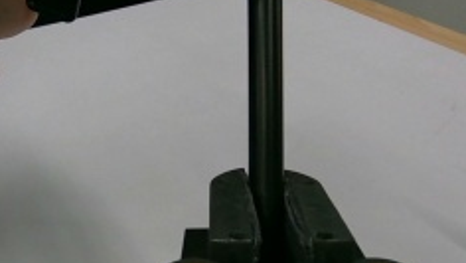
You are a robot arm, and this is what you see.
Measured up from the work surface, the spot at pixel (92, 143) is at 0.0cm.
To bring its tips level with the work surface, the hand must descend 10.5cm.
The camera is 18.4cm above the work surface.
